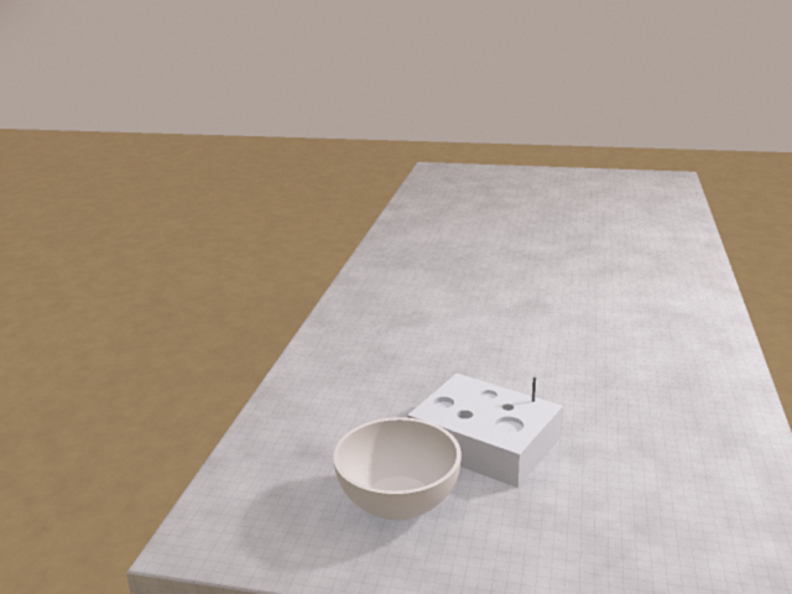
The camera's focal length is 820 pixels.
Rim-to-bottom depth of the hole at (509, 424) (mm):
7
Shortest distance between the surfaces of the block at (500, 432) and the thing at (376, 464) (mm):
23
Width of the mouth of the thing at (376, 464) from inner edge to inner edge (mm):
126
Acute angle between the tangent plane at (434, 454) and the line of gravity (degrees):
27
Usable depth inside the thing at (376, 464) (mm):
57
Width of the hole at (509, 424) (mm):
34
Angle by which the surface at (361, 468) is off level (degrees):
53
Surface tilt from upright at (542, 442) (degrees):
0
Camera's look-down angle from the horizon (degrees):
25
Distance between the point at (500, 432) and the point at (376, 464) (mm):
145
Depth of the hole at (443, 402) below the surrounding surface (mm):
8
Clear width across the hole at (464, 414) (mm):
20
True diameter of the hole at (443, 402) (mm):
26
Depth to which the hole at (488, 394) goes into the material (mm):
5
